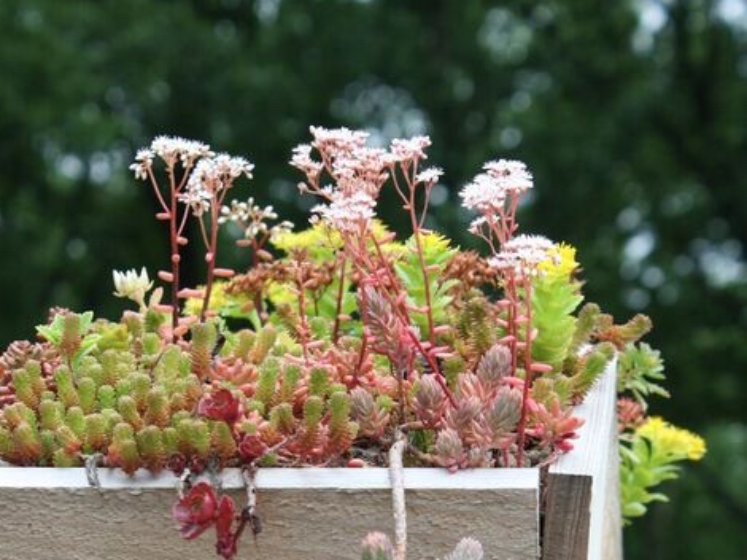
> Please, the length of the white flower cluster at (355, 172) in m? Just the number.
0.052
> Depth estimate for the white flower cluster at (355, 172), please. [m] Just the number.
0.955
